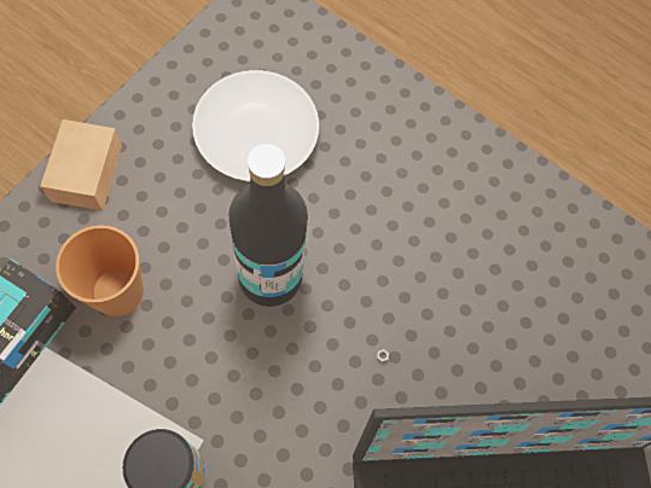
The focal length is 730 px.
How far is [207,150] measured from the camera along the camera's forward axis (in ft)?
2.969

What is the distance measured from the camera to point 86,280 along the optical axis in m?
0.830

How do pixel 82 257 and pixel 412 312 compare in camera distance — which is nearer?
pixel 82 257

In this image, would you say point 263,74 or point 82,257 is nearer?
point 82,257

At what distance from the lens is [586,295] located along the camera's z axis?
2.927 feet

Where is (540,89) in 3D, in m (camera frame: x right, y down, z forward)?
(0.523, -0.374, 1.781)

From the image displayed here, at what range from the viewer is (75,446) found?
794 millimetres

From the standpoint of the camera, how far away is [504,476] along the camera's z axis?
799 mm

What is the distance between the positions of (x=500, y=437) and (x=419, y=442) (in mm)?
80

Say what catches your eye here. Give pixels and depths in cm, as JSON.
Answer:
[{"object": "cup", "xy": [102, 269], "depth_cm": 85.2}, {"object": "bowl", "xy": [254, 121], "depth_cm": 94.5}, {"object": "bottle", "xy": [268, 231], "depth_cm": 66.9}, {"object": "can", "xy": [163, 468], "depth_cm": 67.6}]

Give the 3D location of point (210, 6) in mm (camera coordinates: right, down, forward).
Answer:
(-158, -326, 1008)

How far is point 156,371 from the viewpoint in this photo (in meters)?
0.828

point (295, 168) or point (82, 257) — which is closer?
point (82, 257)

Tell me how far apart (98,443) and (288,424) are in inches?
8.15

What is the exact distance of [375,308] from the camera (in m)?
0.870

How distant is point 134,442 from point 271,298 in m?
0.226

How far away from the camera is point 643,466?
81.2 cm

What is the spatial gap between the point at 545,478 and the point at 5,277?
624 mm
